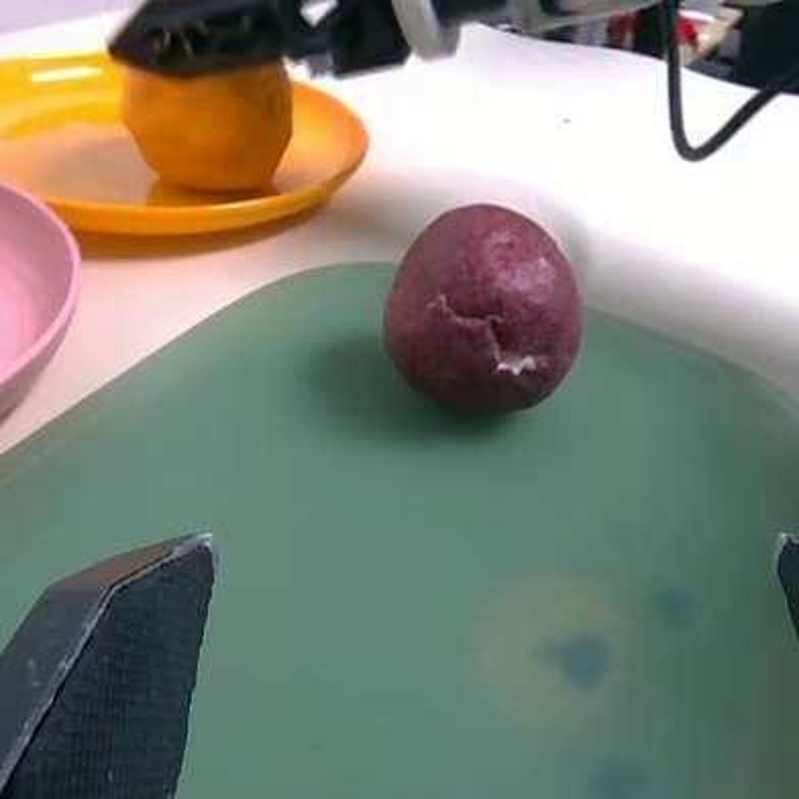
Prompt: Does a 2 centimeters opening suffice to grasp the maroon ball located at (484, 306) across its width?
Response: No

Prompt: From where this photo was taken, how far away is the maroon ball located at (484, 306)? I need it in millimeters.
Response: 218

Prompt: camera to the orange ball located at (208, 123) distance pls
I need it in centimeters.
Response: 31.9

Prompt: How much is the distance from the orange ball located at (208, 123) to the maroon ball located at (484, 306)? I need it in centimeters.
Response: 17.4

